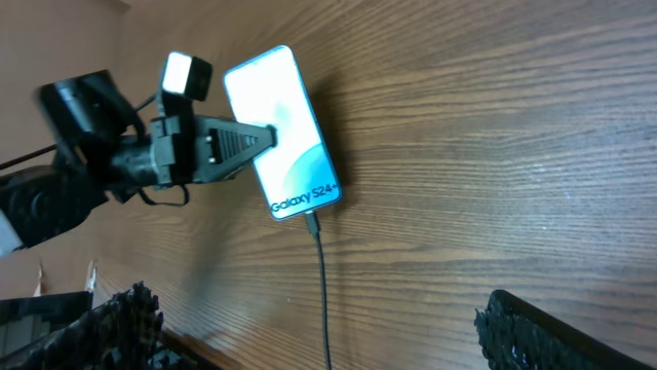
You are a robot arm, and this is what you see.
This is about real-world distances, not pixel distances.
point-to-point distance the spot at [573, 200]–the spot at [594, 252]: 1.4 in
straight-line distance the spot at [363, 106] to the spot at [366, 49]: 2.4 in
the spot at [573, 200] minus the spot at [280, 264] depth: -7.1 in
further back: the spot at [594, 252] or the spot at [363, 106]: the spot at [363, 106]
